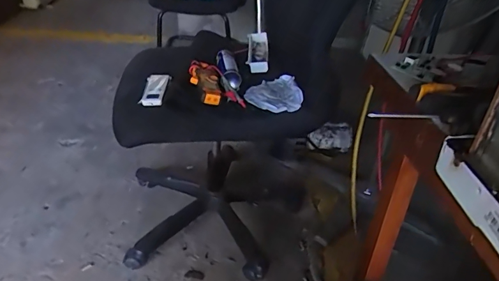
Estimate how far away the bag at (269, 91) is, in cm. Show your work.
Edges: (247, 102), (299, 87)
Actual size ≈ 13.2 cm
Apparent size = √((299 - 247)² + (102 - 87)²) = 54 px
Focal length ≈ 400 px
Depth = focal length × actual size / apparent size = 400 × 13.2 / 54 = 97.8 cm
